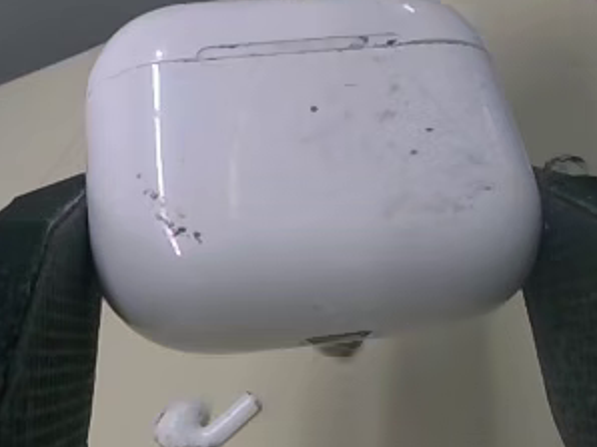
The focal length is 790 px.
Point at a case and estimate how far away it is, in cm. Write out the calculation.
Location: (309, 173)
Endpoints: (88, 189), (523, 151)
Size in pixels = √((523 - 88)² + (189 - 151)²) = 437 px
True size ≈ 4.9 cm
Depth = focal length × true size / size in pixels = 790 × 4.9 / 437 = 8.9 cm
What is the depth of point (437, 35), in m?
0.096
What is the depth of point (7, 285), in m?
0.070
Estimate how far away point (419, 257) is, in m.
0.081
